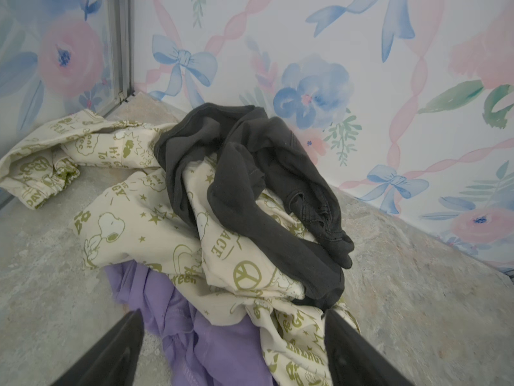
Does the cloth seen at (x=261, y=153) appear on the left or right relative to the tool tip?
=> That's right.
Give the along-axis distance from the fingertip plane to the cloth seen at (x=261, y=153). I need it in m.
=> 0.289 metres.
